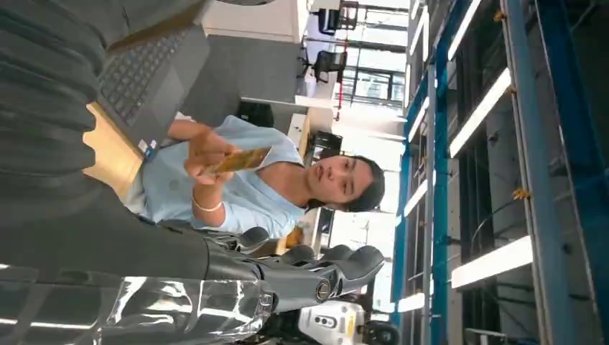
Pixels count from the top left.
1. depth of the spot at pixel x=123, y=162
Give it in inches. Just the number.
23.0
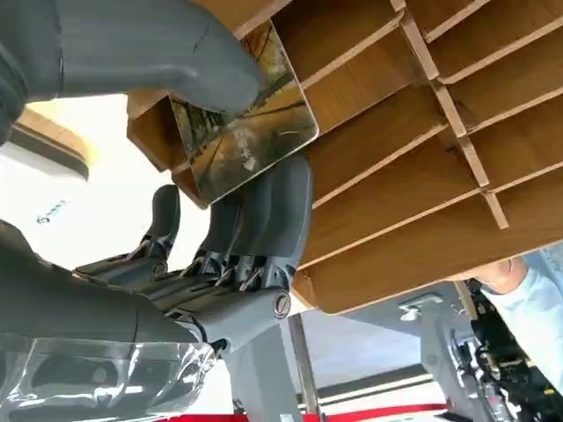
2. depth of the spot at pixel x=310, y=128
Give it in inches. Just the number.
5.1
